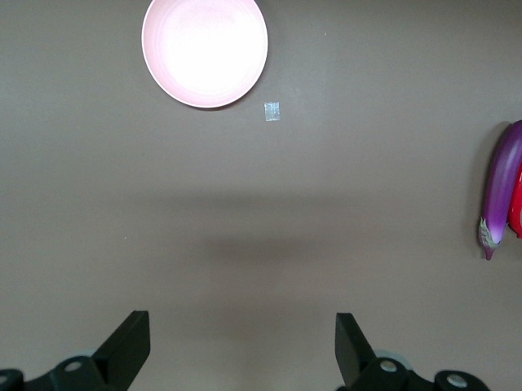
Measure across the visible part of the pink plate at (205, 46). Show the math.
Actual size ≈ 19.4 cm
Edge pixels: (143, 53), (266, 53)
Size in pixels = 266 - 143 = 123 px
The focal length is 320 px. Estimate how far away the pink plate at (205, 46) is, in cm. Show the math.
Distance = focal length × actual size / size in pixels = 320 × 19.4 / 123 = 50.5 cm
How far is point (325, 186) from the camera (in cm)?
56.3
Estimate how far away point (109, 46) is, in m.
0.516
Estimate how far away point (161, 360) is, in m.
0.624
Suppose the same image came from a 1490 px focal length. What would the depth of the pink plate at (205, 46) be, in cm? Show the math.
Distance = focal length × actual size / size in pixels = 1490 × 19.4 / 123 = 235.0 cm
